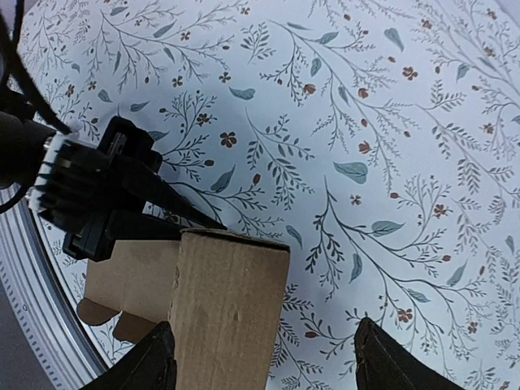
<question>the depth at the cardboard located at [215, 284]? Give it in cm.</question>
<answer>13.9 cm</answer>
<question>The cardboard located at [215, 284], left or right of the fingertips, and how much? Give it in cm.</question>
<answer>2.5 cm left</answer>
